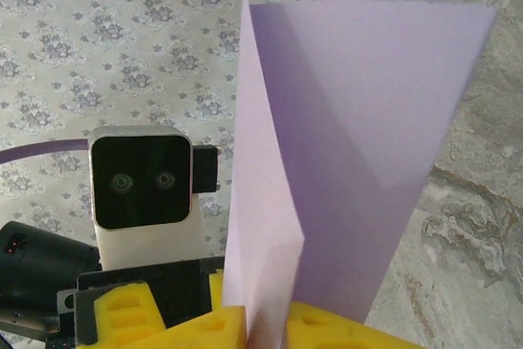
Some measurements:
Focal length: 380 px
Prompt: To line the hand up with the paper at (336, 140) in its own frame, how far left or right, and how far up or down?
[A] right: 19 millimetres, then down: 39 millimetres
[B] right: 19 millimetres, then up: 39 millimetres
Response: [B]

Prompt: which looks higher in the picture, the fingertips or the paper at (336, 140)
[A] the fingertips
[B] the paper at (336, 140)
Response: [B]

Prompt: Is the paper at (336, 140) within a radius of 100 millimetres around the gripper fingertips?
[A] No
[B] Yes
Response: [B]

